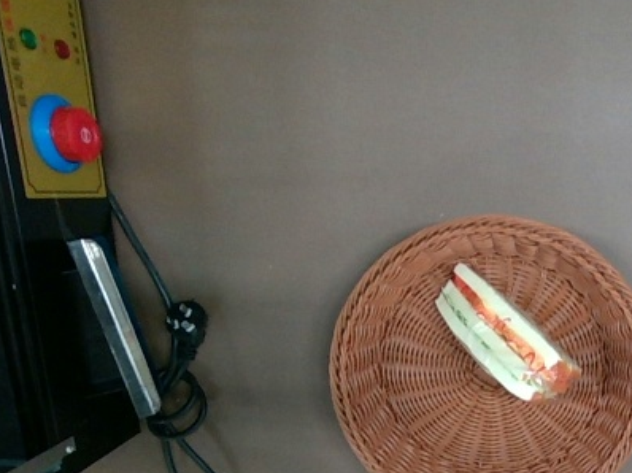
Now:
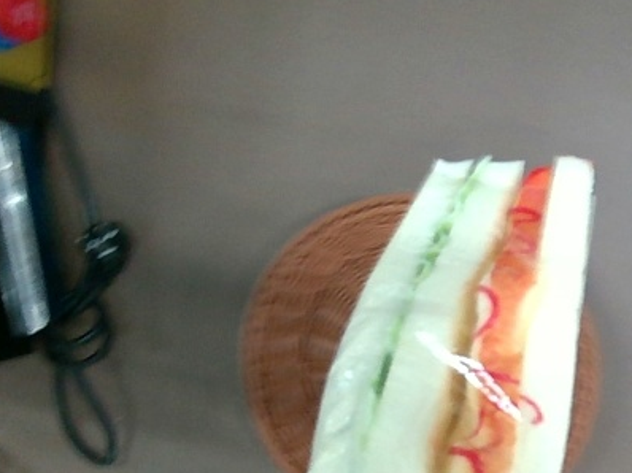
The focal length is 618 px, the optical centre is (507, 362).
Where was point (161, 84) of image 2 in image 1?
[205, 168]
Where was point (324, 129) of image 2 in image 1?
[360, 176]
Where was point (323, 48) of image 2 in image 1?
[344, 103]
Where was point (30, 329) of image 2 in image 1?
[152, 409]
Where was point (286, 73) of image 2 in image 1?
[316, 133]
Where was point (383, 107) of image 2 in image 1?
[409, 145]
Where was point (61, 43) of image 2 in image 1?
[110, 151]
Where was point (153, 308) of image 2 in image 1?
[237, 369]
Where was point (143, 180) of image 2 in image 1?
[206, 256]
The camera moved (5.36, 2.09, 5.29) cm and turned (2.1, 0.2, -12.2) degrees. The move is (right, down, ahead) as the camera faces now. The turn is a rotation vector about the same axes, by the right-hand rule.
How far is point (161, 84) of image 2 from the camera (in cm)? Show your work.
Match in image 1: (205, 168)
Lens distortion: small
With the camera's turn undone = (205, 168) rotated by (-2.1, -0.2, 12.2) degrees = (251, 133)
Parallax in x = 251 - 161 = 90 px
Pixels from centre = 251 - 507 = -256 px
Depth = (focal length * move right - pixels from centre * move ahead) / parallax = (618 * 5.36 - (-256) * 5.29) / 90 = (3312.48 - (-1354.24)) / 90 = 4666.72 / 90 = 51.9 cm
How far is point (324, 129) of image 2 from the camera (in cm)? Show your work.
Match in image 1: (360, 176)
Lens distortion: small
With the camera's turn undone = (360, 176) rotated by (-2.1, -0.2, 12.2) degrees = (399, 173)
Parallax in x = 399 - 324 = 75 px
Pixels from centre = 399 - 507 = -108 px
Depth = (focal length * move right - pixels from centre * move ahead) / parallax = (618 * 5.36 - (-108) * 5.29) / 75 = (3312.48 - (-571.32)) / 75 = 3883.8 / 75 = 51.8 cm
